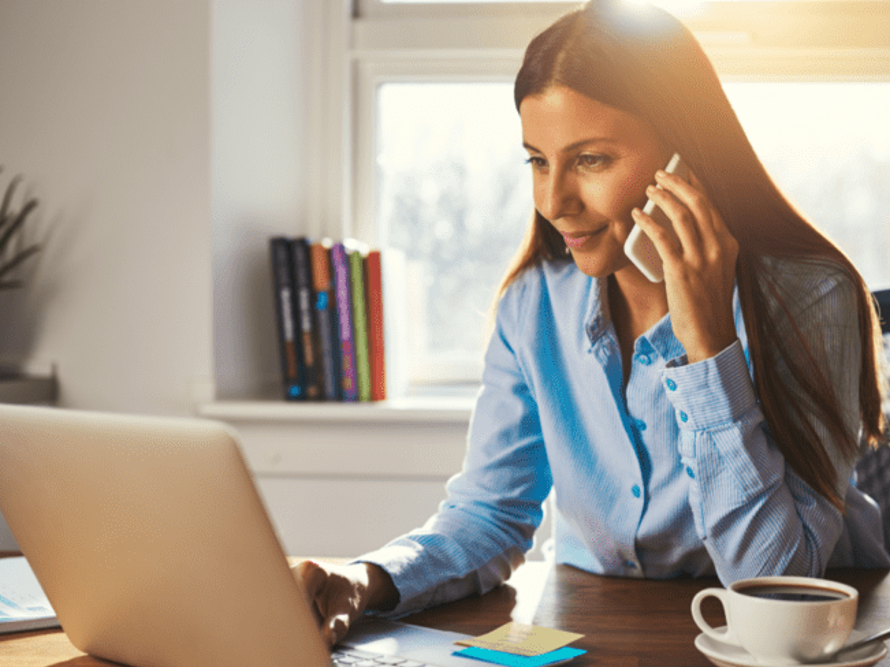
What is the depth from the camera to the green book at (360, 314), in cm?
206.1
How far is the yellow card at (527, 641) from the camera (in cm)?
78.0
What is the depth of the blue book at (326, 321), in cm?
205.9
